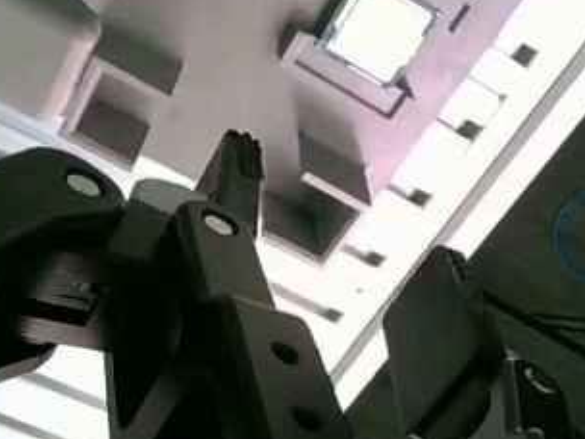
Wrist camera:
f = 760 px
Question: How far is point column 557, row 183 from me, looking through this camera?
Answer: 1.313 m

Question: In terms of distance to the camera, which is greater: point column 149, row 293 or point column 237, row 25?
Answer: point column 237, row 25

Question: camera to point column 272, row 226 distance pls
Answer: 0.337 m

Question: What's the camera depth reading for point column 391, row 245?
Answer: 0.385 m

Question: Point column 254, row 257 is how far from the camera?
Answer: 0.111 m

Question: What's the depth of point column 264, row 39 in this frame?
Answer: 0.328 m

